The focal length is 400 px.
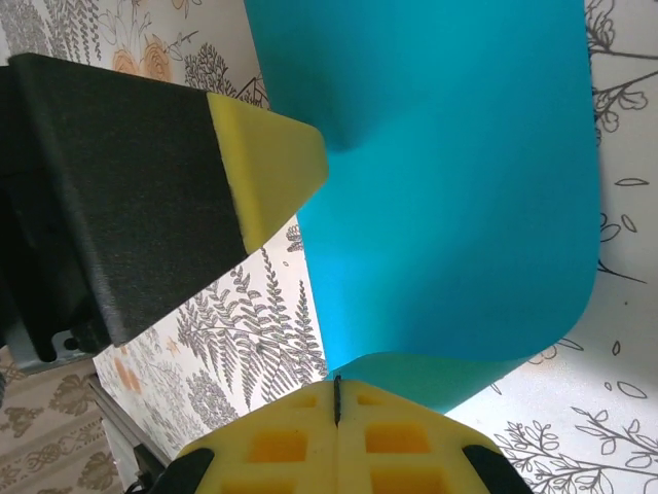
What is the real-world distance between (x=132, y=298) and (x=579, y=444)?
110 mm

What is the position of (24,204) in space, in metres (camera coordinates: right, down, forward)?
(-0.062, -0.009, 0.080)

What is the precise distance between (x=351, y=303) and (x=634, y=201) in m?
0.086

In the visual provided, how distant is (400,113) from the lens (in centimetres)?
10.6

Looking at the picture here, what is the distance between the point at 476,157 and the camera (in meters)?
0.094

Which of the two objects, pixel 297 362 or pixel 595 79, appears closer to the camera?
pixel 595 79

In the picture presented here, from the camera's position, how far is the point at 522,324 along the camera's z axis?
96 millimetres

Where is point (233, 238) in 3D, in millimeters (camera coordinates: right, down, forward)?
(-22, -2, 89)

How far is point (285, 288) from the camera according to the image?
168mm

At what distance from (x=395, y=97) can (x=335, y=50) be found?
25 millimetres

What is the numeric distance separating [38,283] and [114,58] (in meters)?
0.187

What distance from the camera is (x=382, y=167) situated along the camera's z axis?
0.114m

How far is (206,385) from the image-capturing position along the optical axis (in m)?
0.265

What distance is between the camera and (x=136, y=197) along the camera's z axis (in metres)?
0.079

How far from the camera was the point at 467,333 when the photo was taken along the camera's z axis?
108 millimetres

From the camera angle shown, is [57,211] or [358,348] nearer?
[57,211]

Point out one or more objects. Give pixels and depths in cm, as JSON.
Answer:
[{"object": "paper", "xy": [452, 165], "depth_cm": 9.9}]

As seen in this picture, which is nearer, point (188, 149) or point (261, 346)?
point (188, 149)
